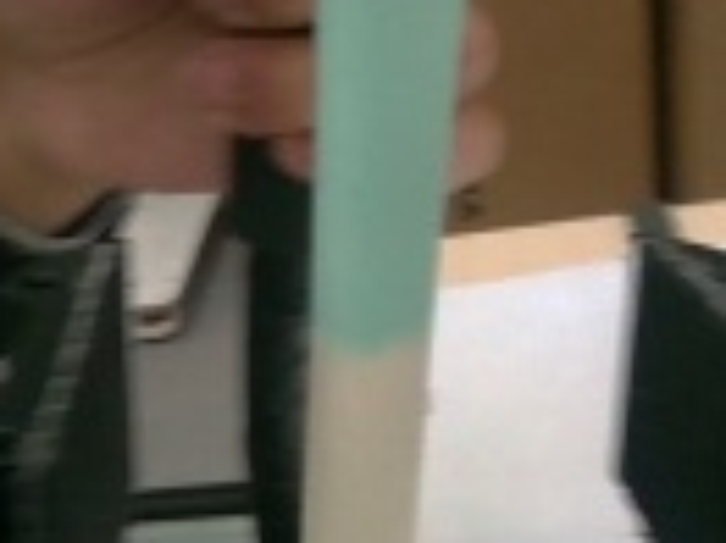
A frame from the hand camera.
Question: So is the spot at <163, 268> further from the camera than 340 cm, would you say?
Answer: No

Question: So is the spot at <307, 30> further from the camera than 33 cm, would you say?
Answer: No

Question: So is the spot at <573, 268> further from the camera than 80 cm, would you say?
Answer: No

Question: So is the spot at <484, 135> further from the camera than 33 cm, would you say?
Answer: No

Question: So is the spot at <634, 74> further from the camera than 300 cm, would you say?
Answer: No

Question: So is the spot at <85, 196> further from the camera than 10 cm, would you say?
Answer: Yes

